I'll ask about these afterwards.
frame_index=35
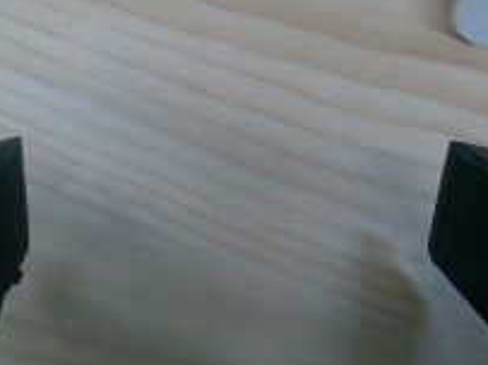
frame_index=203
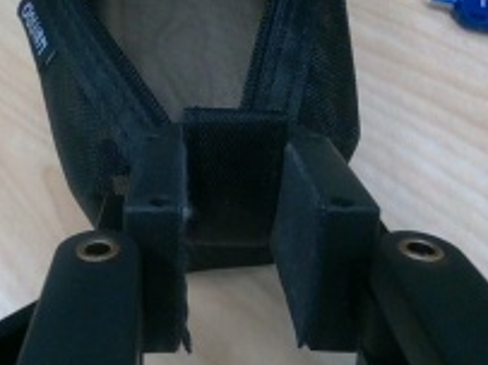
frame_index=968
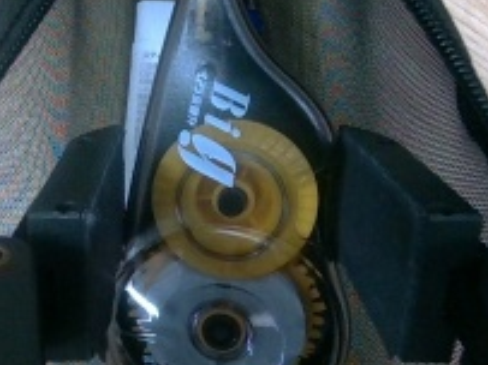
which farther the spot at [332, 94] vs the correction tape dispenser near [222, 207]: The spot at [332, 94].
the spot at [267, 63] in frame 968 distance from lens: 99mm.
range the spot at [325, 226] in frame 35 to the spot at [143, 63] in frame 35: 60mm.
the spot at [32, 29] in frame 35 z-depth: 131mm.
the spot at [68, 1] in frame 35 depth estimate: 136mm.
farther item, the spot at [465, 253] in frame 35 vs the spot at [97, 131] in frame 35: The spot at [97, 131] in frame 35.
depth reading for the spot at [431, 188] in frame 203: 181mm.
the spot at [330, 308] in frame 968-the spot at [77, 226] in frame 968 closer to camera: The spot at [77, 226] in frame 968.
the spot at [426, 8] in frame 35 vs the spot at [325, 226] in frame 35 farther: The spot at [426, 8] in frame 35.
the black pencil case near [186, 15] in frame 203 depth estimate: 217mm.
